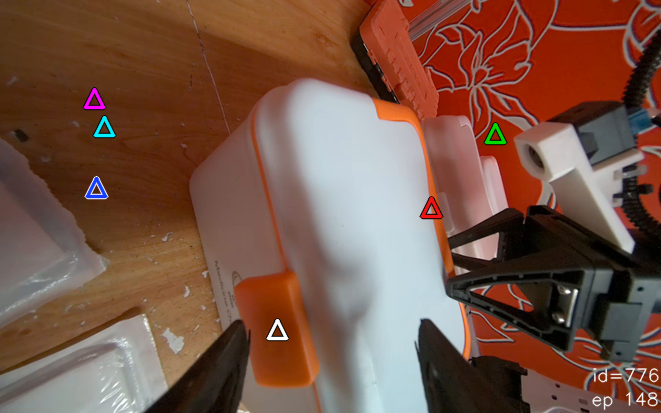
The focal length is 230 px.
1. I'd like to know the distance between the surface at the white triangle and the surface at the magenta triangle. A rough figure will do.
~8 inches
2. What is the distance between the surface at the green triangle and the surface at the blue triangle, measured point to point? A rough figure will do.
~29 inches
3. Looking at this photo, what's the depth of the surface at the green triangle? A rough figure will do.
~23 inches
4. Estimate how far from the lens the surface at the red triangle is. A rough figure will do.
~7 inches
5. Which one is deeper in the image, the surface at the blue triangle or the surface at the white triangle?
The surface at the blue triangle
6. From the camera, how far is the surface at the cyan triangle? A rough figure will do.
~7 inches
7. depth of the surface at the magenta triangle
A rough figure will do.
~7 inches
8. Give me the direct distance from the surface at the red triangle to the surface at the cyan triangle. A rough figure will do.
~10 inches
